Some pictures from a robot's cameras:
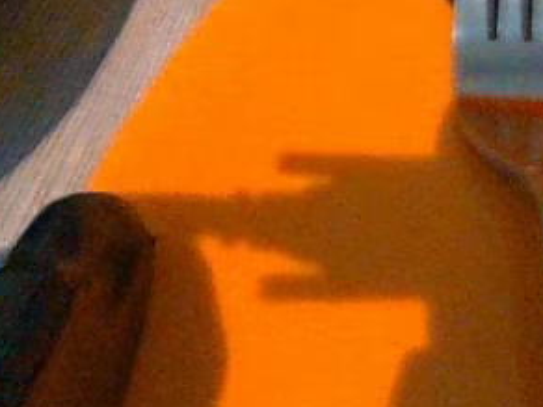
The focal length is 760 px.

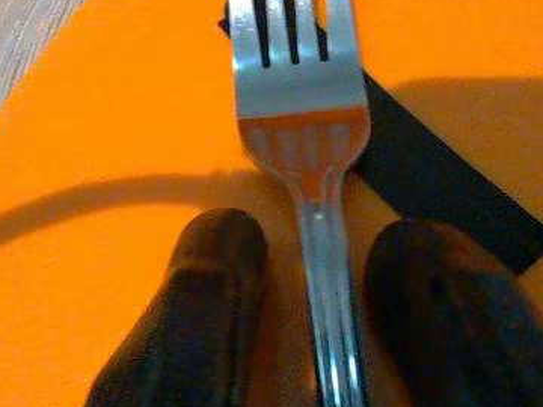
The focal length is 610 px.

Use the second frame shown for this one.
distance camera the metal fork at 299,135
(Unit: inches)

4.5 in

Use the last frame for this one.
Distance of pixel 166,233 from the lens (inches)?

4.1 in

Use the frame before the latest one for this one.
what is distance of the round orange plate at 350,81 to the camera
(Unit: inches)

4.5 in

